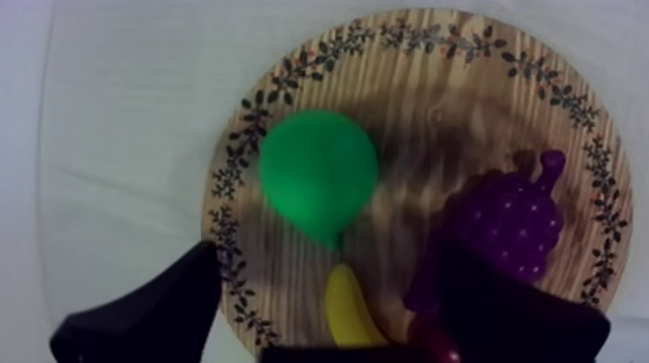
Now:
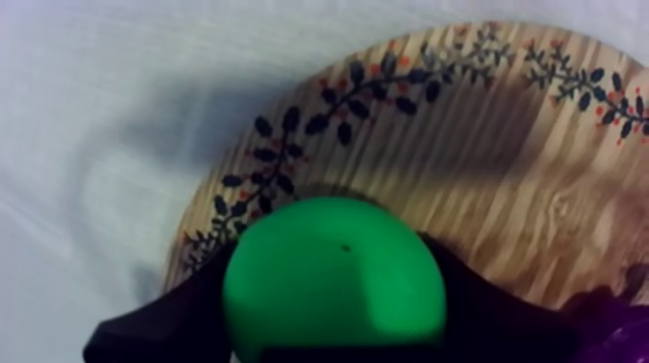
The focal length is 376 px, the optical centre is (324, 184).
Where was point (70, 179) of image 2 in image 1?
[139, 170]
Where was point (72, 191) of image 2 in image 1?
[142, 178]
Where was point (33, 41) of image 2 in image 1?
[97, 86]
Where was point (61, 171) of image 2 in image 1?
[132, 166]
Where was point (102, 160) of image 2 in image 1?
[160, 153]
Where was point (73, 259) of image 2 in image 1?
[146, 224]
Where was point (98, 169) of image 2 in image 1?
[158, 159]
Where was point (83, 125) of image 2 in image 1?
[144, 134]
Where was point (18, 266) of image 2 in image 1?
[103, 244]
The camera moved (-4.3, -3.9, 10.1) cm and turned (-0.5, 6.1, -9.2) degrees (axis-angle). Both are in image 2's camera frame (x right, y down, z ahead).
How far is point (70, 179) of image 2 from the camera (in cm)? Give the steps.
Same point in image 1: (139, 170)
Lens distortion: too large to triangulate
Estimated depth ≈ 17.6 cm
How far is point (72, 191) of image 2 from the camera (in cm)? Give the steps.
Same point in image 1: (142, 178)
Lens distortion: too large to triangulate
Estimated depth ≈ 17.7 cm
